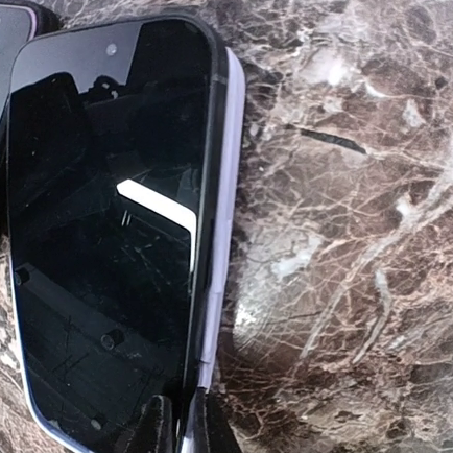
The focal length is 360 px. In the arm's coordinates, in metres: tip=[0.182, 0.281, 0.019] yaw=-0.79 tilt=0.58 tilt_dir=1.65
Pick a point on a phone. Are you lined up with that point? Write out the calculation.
Phone: at (124, 109)
Spot straight below the gripper: (182, 409)
Gap right in the picture ≈ -0.011 m
Gap up in the picture ≈ 0.081 m
Picture right, in the arm's axes = (cos(yaw), sin(yaw)) = (cos(-0.79), sin(-0.79)) = (0.704, -0.710)
Picture up, in the arm's axes = (-sin(yaw), cos(yaw)) = (0.710, 0.704)
Move = gap right × picture right + gap up × picture up = -0.011 × (0.704, -0.710) + 0.081 × (0.710, 0.704) = (0.050, 0.065) m
Target = tip + move = (0.182, 0.281) + (0.050, 0.065) = (0.232, 0.346) m
Length of the move = √(0.050² + 0.065²) = 0.082 m
Lined up (within 0.02 m)? 0.082 ≥ 0.02, so no
